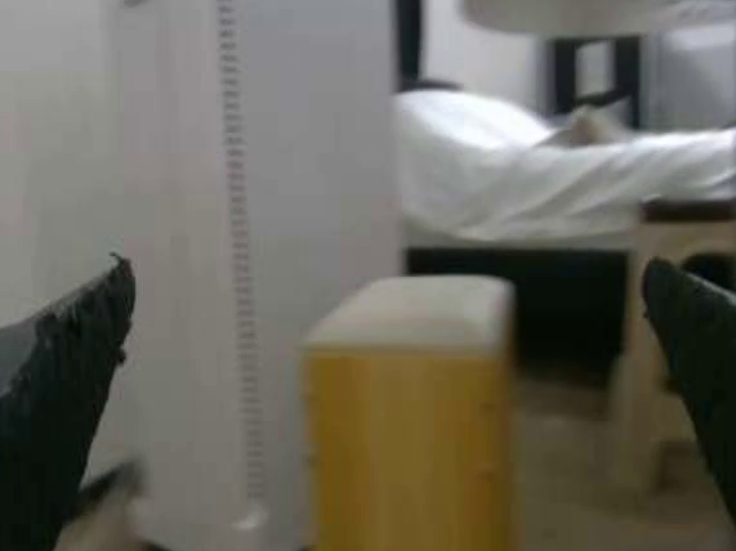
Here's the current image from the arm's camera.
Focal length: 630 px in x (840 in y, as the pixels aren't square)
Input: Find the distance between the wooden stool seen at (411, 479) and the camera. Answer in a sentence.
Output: The image puts the wooden stool seen at (411, 479) at a depth of 0.77 metres.
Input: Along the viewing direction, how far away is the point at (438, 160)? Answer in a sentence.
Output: The z-distance from the camera to the point at (438, 160) is 2.05 metres.
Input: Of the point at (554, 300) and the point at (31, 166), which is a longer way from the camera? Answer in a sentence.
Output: Out of the point at (554, 300) and the point at (31, 166), the one further from the camera is the point at (554, 300).
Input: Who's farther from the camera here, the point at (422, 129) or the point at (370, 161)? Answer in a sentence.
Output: Of the point at (422, 129) and the point at (370, 161), the camera is farther from the point at (422, 129).
